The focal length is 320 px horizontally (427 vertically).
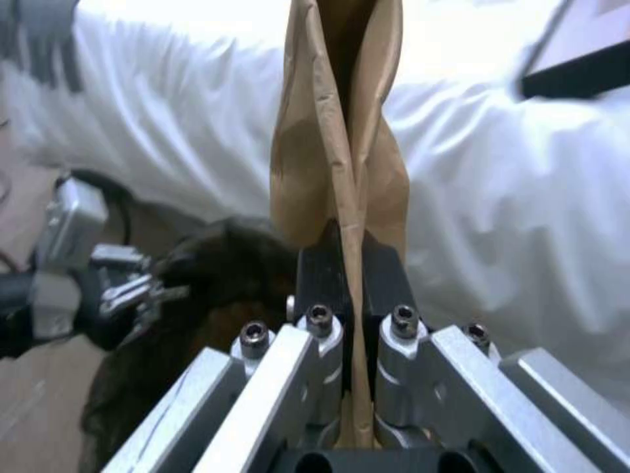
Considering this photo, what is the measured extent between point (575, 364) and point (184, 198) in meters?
0.367

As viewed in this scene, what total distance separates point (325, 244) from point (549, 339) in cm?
19.8

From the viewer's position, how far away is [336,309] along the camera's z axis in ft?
0.318

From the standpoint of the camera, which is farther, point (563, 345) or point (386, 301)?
point (563, 345)

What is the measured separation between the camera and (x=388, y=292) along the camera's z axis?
4.09 inches

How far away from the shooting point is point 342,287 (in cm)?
10.4

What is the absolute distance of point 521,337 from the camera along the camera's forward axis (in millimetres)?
232

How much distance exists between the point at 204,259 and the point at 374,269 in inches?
11.05

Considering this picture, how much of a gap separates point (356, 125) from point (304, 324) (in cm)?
6.2

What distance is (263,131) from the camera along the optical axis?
1.020 ft

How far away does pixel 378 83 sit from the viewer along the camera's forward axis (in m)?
0.117

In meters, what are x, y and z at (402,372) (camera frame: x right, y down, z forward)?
(0.023, 0.029, 0.089)

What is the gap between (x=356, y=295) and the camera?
10.2 cm

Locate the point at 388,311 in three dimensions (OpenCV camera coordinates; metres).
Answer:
(0.021, 0.018, 0.097)

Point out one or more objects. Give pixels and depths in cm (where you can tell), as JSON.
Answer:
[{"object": "carton", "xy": [341, 131]}, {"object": "bin", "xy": [216, 263], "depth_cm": 35.0}]

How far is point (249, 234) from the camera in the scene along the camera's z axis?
32.2 centimetres
